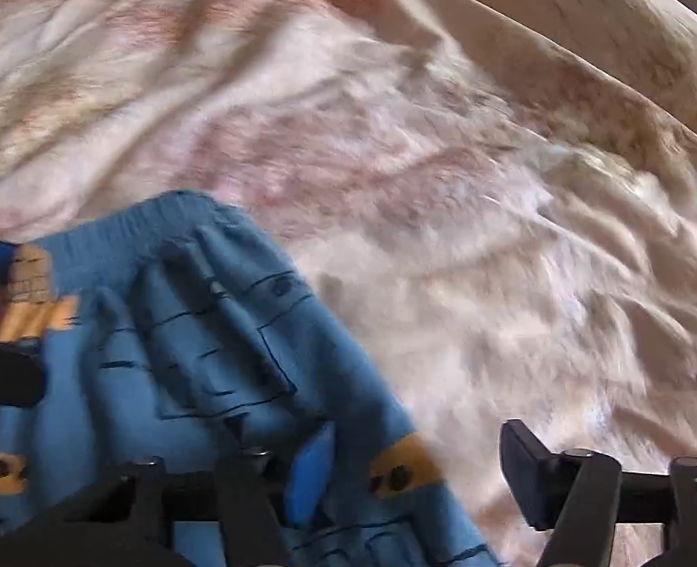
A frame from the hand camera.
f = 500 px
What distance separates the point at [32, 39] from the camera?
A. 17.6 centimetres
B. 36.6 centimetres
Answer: B
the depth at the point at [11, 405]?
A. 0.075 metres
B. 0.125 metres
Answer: B
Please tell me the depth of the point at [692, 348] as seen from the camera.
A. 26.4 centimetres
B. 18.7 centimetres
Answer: B
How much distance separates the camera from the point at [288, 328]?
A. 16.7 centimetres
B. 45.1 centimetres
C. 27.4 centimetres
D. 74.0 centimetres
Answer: A
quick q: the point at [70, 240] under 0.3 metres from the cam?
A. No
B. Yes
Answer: B
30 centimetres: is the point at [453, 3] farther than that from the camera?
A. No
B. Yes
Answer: B
